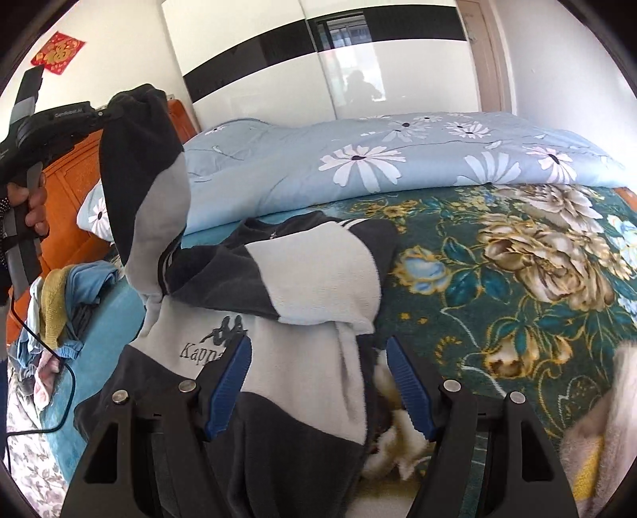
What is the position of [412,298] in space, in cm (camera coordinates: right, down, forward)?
(10.1, 2.7, 24.6)

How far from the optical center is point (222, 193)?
0.592 m

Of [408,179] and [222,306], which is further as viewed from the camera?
[408,179]

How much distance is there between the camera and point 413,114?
1017mm

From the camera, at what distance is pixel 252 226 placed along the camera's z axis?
445 mm

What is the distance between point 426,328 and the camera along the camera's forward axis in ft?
0.697

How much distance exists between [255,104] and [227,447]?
191.2cm

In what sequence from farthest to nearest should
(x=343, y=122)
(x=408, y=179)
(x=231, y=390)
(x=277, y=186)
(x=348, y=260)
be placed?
(x=343, y=122) → (x=277, y=186) → (x=408, y=179) → (x=348, y=260) → (x=231, y=390)

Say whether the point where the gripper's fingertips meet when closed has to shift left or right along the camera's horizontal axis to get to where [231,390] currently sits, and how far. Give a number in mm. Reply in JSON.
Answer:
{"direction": "left", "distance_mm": 34}

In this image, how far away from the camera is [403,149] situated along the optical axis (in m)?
0.481

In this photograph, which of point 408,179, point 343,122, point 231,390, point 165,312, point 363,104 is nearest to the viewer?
point 231,390

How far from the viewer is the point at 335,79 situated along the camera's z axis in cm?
124.0

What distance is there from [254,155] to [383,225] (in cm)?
94.5

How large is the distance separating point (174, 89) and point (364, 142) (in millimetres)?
1814

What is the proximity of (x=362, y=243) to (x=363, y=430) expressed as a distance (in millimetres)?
186

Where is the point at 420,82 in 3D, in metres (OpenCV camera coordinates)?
(0.676, -1.252, 1.123)

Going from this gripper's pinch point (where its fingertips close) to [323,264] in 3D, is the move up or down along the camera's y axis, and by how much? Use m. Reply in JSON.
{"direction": "up", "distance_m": 0.046}

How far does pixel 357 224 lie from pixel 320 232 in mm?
49

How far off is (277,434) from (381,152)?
56.0 centimetres

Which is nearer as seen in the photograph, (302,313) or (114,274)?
(302,313)

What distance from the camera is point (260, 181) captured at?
55.2 cm

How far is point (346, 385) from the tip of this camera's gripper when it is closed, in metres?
0.074

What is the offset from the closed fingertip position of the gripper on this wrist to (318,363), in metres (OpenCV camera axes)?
(0.000, 0.039, 0.068)

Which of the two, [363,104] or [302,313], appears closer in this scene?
[302,313]

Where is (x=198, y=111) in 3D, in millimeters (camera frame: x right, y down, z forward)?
(-966, -1317, 1491)

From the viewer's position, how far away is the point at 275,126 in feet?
4.425

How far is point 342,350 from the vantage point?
20.0cm
